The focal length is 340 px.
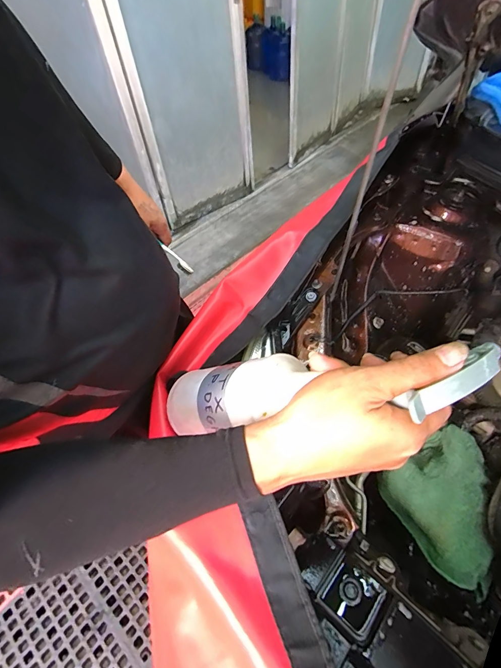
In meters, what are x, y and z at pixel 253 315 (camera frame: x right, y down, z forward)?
(0.005, -0.028, 0.494)

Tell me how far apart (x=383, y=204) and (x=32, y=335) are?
0.600m

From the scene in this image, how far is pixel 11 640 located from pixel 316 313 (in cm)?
115.3

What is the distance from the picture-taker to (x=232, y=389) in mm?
306

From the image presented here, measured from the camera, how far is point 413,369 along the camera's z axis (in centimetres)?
20.5

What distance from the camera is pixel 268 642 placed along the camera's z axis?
0.981 feet

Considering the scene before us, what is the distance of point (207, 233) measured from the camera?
1996 millimetres

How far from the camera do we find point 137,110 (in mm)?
1416

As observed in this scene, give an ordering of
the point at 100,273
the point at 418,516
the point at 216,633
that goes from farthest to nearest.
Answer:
the point at 418,516 → the point at 216,633 → the point at 100,273

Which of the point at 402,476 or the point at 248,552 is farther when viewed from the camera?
the point at 402,476

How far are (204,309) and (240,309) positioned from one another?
0.193 feet

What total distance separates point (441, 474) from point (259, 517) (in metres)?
0.270

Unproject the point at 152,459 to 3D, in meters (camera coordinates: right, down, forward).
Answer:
(-0.067, 0.085, 0.233)

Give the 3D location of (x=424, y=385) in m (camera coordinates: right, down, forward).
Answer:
(0.106, 0.031, 0.203)

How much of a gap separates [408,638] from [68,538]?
354 millimetres

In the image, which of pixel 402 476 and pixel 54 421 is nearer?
pixel 54 421

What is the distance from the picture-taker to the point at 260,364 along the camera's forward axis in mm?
307

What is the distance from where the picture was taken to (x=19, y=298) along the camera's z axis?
230 mm

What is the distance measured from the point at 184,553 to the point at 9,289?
0.290m

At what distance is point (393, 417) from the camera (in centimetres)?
20.7

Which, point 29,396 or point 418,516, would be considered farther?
point 418,516

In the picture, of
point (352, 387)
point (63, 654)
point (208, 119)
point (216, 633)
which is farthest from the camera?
point (208, 119)

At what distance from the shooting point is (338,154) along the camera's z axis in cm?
237.9
